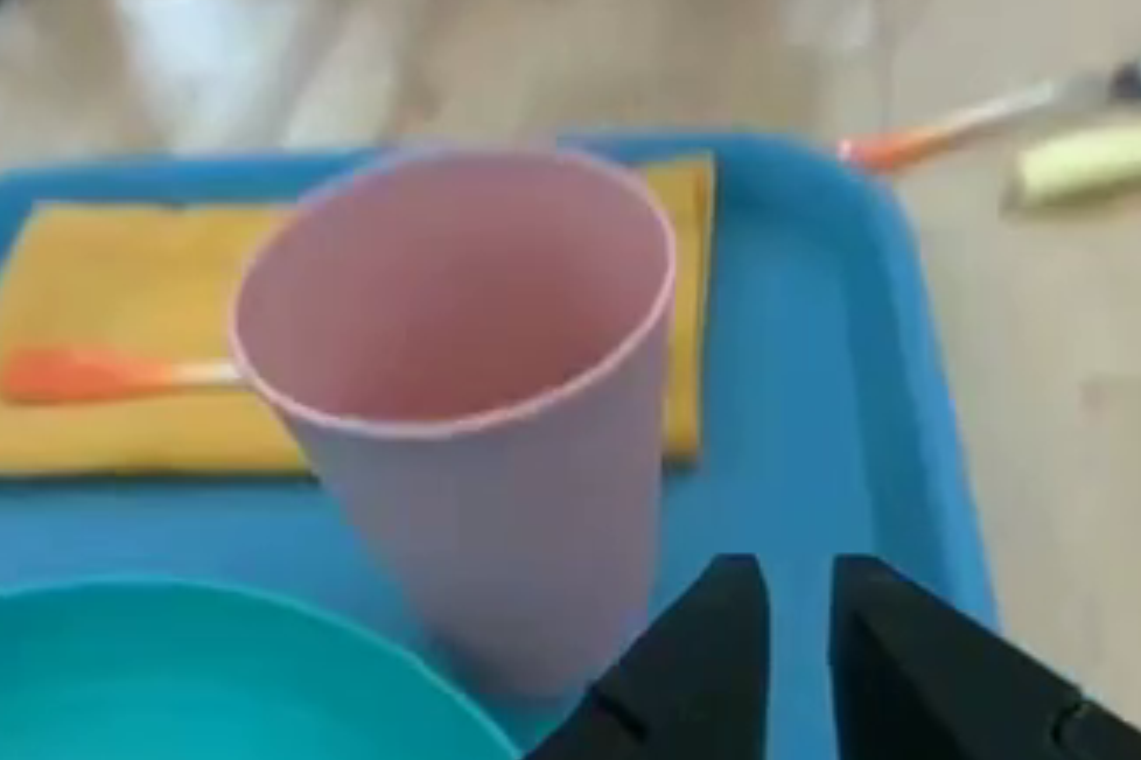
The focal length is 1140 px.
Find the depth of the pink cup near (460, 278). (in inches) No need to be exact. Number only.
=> 10
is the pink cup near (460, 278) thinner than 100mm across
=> Yes.
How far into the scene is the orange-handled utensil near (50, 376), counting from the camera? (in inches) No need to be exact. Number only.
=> 13
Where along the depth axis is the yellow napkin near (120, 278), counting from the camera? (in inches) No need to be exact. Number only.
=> 15
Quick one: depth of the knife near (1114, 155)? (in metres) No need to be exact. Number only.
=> 0.39
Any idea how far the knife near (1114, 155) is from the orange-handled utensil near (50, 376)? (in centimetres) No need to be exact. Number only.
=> 35
